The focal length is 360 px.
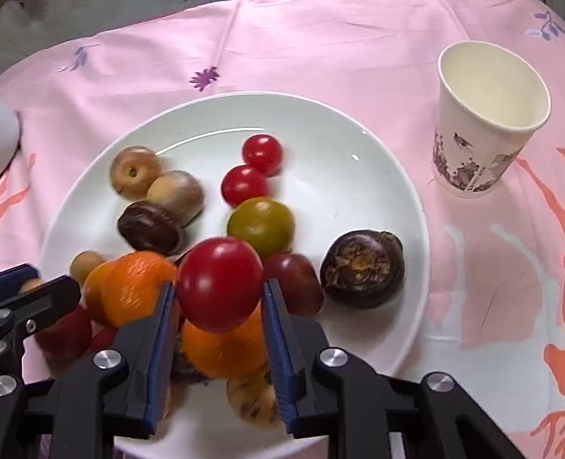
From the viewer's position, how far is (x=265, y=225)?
0.648 feet

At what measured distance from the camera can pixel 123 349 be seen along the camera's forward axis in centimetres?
8.1

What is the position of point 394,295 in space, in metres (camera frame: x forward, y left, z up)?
(0.191, -0.063, -0.037)

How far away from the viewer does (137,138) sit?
263 mm

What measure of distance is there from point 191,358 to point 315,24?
0.332m

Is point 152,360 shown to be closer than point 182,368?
Yes

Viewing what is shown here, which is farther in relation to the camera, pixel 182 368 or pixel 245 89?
pixel 245 89

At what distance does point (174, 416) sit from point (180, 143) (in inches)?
7.87

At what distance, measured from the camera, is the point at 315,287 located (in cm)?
18.4

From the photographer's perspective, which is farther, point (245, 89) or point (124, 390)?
point (245, 89)

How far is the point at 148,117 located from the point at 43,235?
5.82 inches

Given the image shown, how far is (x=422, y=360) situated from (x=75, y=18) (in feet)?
3.667

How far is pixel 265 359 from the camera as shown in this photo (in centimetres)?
15.8

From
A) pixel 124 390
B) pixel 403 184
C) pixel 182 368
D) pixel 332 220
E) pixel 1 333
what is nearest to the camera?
pixel 124 390

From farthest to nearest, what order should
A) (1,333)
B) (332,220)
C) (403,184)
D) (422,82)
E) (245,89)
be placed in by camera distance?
(245,89) > (422,82) > (332,220) > (403,184) > (1,333)

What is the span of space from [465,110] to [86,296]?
0.237 metres

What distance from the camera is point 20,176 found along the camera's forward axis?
1.016 feet

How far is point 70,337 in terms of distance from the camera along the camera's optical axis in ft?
0.563

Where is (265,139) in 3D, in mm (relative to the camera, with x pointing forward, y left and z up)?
(239, 11, 61)

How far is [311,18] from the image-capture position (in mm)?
334

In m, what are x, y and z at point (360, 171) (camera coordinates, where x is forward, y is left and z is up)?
(0.230, -0.052, 0.037)

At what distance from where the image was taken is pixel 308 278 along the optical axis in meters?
0.183

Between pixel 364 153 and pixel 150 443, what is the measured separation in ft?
0.709
